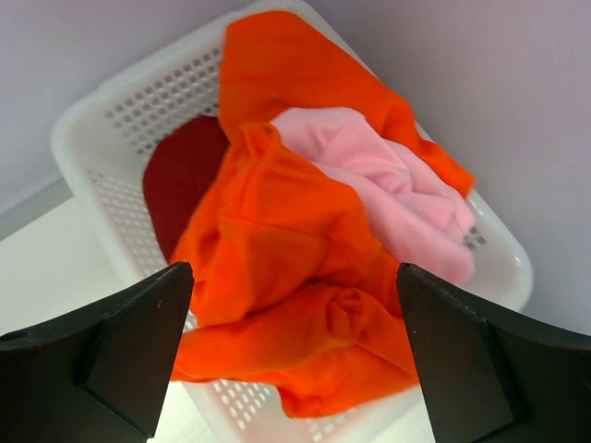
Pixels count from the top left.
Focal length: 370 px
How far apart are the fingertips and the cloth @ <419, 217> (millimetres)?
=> Roughly 121 mm.
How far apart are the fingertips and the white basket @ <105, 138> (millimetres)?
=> Roughly 268 mm.
